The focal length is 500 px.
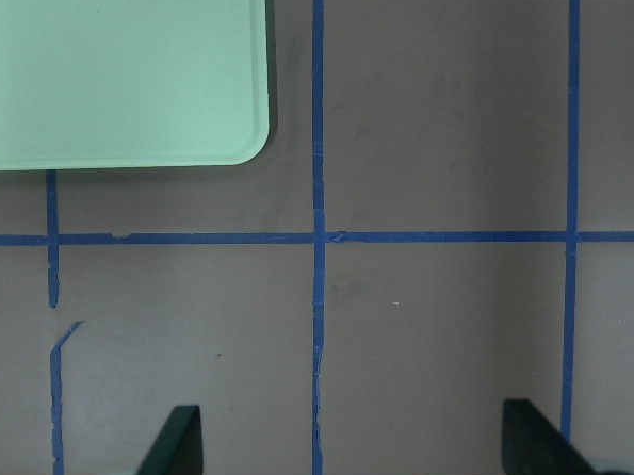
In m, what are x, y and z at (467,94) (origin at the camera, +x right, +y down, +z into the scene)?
(0.138, -0.132, 0.456)

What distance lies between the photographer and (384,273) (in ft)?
1.522

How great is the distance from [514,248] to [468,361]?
115 mm

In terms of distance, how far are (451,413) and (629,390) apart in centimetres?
17.5

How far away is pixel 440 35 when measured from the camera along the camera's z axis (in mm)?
452

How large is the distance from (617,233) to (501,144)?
0.461 feet

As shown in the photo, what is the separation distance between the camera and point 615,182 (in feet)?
1.531

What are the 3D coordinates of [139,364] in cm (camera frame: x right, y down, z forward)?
(-16.6, 11.9, 46.1)

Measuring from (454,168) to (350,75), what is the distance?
12.9 cm

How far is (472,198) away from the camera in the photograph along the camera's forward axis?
1.518 ft

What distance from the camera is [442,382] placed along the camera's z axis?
472mm

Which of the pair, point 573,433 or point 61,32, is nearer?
point 61,32

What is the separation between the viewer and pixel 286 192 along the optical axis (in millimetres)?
456

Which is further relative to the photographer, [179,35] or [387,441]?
[387,441]

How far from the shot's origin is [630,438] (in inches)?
19.02

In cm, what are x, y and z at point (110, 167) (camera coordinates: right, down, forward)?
(-18.8, -6.4, 44.8)

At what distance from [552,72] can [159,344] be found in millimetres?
443

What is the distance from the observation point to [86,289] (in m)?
0.454

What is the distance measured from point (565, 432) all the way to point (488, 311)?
5.63 inches

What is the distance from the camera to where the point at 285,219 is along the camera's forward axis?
457 millimetres
